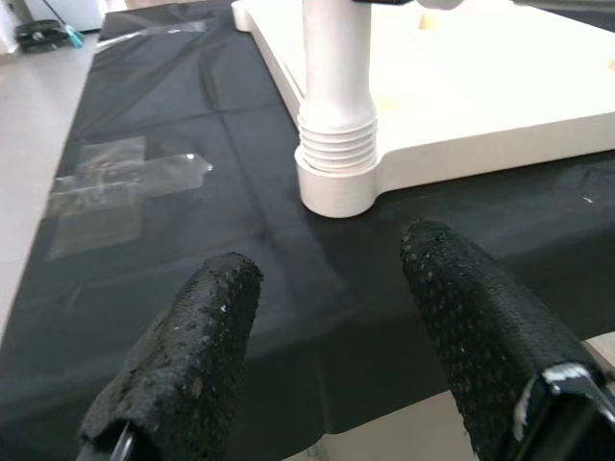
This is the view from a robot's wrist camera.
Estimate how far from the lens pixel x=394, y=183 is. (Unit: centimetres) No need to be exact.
Roughly 29 centimetres.
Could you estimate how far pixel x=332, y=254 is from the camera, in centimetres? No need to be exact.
25 centimetres.
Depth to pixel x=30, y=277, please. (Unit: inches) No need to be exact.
Maybe 10 inches.
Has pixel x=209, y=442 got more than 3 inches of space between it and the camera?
no
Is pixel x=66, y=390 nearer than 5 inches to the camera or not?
no
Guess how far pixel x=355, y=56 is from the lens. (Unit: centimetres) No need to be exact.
21 centimetres from the camera.
